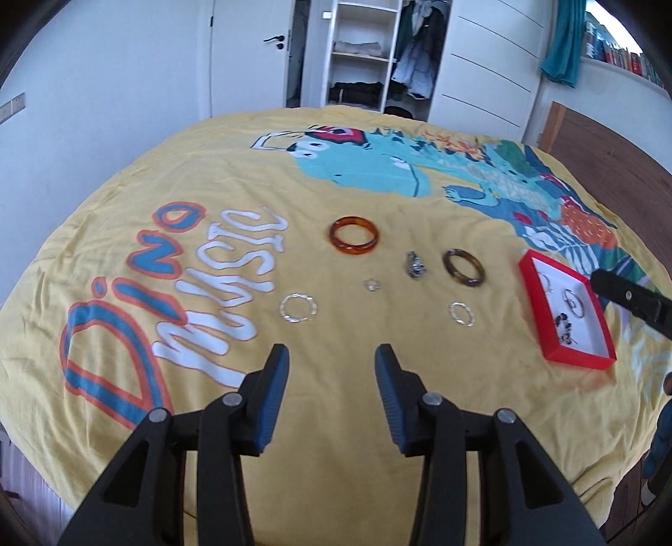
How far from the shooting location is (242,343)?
23.4 cm

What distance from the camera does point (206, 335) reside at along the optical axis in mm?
231

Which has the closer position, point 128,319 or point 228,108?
point 128,319

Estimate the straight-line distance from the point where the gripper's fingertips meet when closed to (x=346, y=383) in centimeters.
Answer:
11.2

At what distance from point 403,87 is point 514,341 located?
5.285 feet

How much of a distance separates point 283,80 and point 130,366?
186.7cm

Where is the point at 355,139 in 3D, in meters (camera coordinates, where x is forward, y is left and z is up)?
(0.698, -0.069, 0.439)

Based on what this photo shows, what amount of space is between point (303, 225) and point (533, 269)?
0.39 meters

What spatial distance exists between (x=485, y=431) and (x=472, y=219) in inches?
19.43

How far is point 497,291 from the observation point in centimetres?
33.9

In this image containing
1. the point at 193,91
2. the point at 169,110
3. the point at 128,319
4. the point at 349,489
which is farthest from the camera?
the point at 193,91

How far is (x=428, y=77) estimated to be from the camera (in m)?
1.09

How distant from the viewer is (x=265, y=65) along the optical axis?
1.28 meters

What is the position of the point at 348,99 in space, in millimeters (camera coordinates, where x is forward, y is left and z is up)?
(1356, -105, 1187)

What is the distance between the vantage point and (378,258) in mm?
355

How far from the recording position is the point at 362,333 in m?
0.27

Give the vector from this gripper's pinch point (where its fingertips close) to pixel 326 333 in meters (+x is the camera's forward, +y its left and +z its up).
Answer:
(0.132, 0.006, -0.016)

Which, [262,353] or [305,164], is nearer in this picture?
[262,353]

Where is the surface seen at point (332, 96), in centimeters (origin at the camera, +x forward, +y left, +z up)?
(137.6, 0.3, 122.6)

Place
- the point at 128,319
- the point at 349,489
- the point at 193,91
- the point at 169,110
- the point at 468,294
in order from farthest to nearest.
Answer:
the point at 193,91
the point at 169,110
the point at 468,294
the point at 128,319
the point at 349,489

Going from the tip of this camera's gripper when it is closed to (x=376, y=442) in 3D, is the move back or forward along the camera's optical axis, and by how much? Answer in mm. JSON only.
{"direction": "forward", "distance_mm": 57}

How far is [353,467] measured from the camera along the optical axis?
171mm

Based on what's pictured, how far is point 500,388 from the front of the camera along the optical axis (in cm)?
23.3

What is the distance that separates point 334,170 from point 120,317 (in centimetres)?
48.7

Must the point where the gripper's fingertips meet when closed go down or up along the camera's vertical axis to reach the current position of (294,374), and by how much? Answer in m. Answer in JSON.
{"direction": "down", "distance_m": 0.048}

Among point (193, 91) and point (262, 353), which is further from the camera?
point (193, 91)

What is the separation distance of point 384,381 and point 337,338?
166mm
